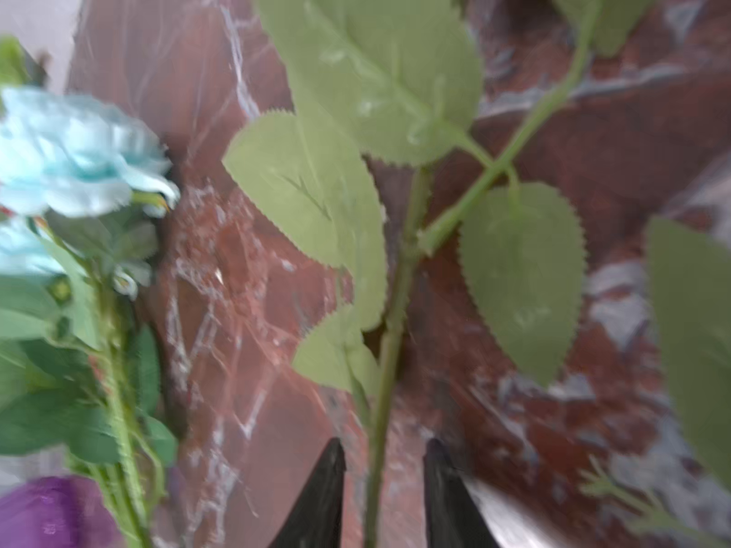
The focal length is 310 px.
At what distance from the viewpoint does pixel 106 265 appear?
0.559 feet

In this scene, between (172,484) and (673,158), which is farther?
(172,484)

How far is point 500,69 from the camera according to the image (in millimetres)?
79

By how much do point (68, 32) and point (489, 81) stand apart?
361mm

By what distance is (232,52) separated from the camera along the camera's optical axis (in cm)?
14.2

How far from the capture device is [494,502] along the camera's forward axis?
8.8cm

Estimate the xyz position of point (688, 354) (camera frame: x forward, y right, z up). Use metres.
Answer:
(0.059, 0.066, -0.015)

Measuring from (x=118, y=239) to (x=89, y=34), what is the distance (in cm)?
17.1

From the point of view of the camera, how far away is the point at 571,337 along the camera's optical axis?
2.89 inches

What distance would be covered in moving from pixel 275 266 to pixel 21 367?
16.3cm

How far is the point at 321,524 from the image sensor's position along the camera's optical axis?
0.207 feet

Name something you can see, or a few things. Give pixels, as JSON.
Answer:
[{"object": "leafy stem", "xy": [394, 332]}]

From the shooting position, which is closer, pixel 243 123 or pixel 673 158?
pixel 673 158

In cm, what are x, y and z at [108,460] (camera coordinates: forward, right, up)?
(20.0, -16.0, -10.9)

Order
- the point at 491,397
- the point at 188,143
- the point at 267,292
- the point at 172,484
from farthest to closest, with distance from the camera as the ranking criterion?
the point at 172,484 → the point at 188,143 → the point at 267,292 → the point at 491,397

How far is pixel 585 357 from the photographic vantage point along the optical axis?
0.239 feet

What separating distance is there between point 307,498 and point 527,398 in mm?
60

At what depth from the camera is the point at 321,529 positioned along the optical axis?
63mm
